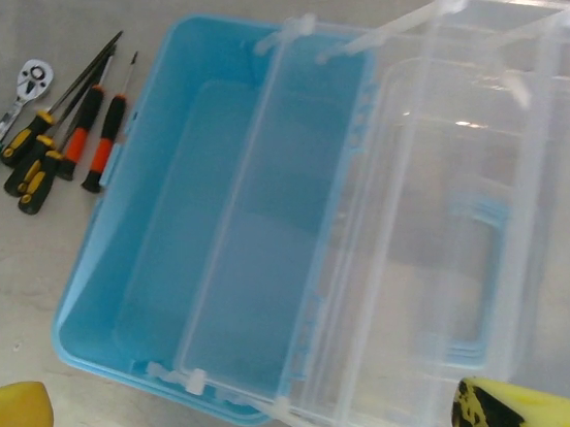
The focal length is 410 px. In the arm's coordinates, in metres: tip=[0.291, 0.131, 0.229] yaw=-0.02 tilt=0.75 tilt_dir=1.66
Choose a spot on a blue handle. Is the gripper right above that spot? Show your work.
Blue handle: at (481, 272)
Spot straight below the gripper: (275, 383)
Error right in the image ≈ 0.152 m
Error up in the image ≈ 0.073 m
Image right, in the arm's axes = (cos(yaw), sin(yaw)) = (cos(-0.02), sin(-0.02)) = (1.000, -0.020)
Image up, in the arm's axes = (-sin(yaw), cos(yaw)) = (0.020, 1.000)
Move = error right * image right + error up * image up = 0.152 * (1.000, -0.020) + 0.073 * (0.020, 1.000) = (0.153, 0.070) m
Goal = tip + move = (0.291, 0.131) + (0.153, 0.070) = (0.444, 0.201) m
Distance to move = sqrt(0.153^2 + 0.070^2) = 0.168 m
Lined up (within 0.02 m)? 0.168 >= 0.02, so no
